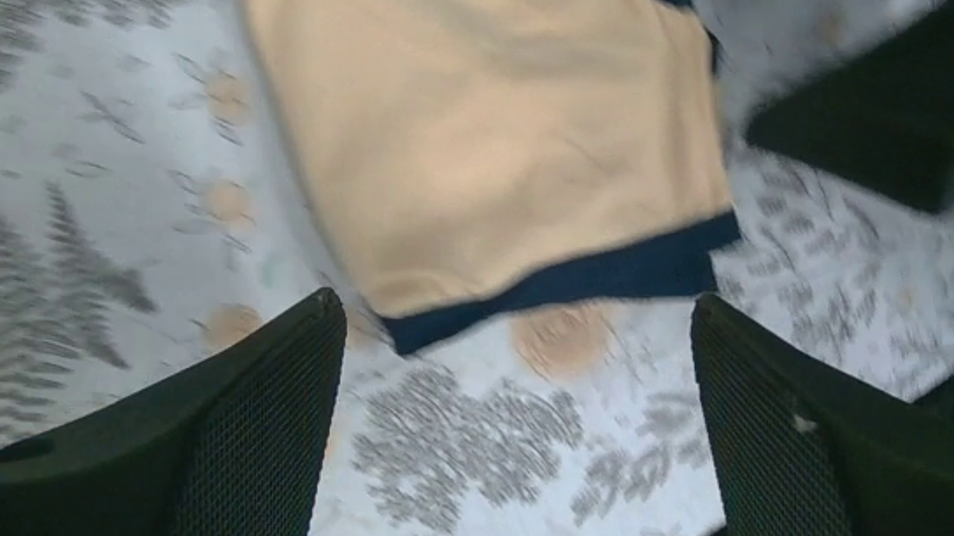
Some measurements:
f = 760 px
Input: State the lateral offset of the tan underwear at pixel [483, 46] with respect to the gripper tips.
Output: 15mm to the left.
Input: After a 300mm push forward along its pointing axis, is the end effector still shy of the tan underwear at pixel [483, 46]? Answer yes or no.
Output: No.
